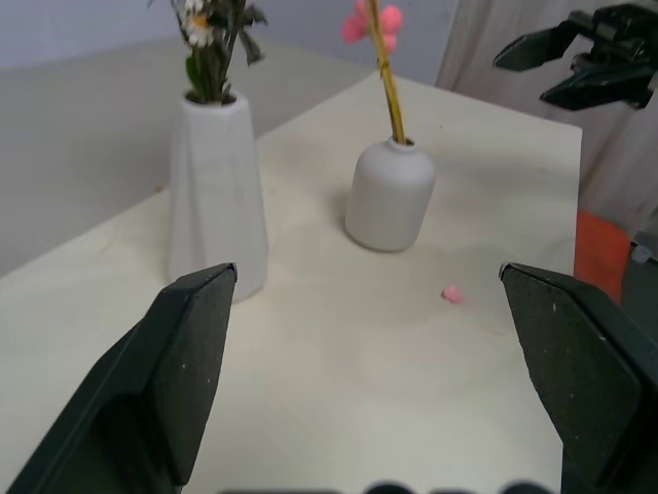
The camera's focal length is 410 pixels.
How far away from the viewer does point (632, 343) sit? Tell me briefly.
Measured from the camera, point (632, 343) is 6.3 centimetres away.
Compute the depth of point (181, 120) in camera coordinates. Tell me briefly.
Point (181, 120) is at a depth of 22.6 centimetres.
point (193, 19) or point (259, 298) nearer to camera
Tell me briefly.
The nearer to the camera, of point (193, 19) and point (259, 298), is point (193, 19).
is point (275, 312) closer than 50 centimetres to the camera
Yes
What's the camera depth reading for point (392, 207)? Tell me briefly.
From the viewpoint of this photo, point (392, 207) is 33.2 centimetres away.
So is point (418, 336) further from the camera than 10 centimetres, would you say?
Yes
Find the real distance, not the image one, between point (275, 312) and point (392, 207). Tell me briefly.
A string stretched from point (275, 312) to point (392, 207) would measure 12.6 centimetres.
